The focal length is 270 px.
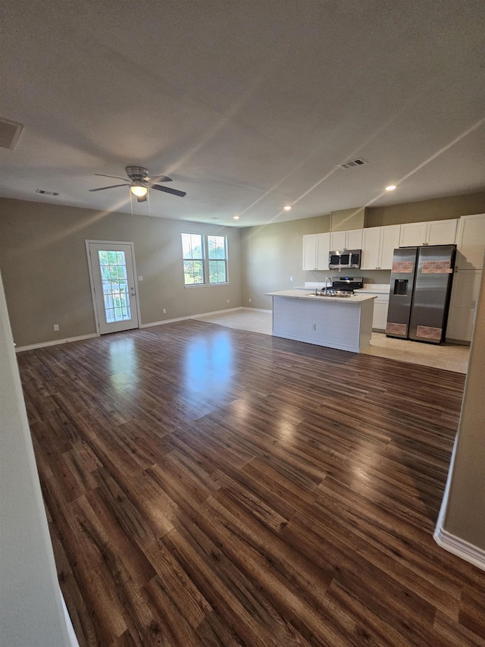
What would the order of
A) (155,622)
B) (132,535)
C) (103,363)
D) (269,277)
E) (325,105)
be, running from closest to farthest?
1. (155,622)
2. (132,535)
3. (325,105)
4. (103,363)
5. (269,277)

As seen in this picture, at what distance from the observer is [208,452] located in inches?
91.4

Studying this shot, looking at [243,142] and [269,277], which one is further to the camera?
[269,277]

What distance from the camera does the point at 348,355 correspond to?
183 inches

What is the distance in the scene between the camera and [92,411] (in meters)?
3.02

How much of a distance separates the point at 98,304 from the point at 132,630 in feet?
19.8

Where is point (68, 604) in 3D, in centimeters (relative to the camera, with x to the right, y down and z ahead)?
(-82, 132, 129)

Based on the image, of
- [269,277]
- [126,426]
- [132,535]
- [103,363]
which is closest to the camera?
[132,535]

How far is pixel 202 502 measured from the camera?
6.00ft

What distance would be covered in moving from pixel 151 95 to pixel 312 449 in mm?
3096

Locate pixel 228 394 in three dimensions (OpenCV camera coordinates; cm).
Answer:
(-17, 86, 335)

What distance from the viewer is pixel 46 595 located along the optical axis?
0.88m

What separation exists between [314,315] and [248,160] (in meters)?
2.95

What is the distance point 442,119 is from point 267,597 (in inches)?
146

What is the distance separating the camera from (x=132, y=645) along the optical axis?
1149 mm

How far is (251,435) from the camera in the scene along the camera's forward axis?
8.29 ft

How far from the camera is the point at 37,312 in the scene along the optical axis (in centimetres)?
539

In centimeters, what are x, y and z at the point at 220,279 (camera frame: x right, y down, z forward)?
(-71, -144, 900)

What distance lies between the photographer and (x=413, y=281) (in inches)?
211

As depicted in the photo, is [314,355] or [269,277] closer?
[314,355]

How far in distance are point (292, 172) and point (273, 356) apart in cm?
280

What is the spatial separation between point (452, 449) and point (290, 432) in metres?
1.32

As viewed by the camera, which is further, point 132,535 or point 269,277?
point 269,277
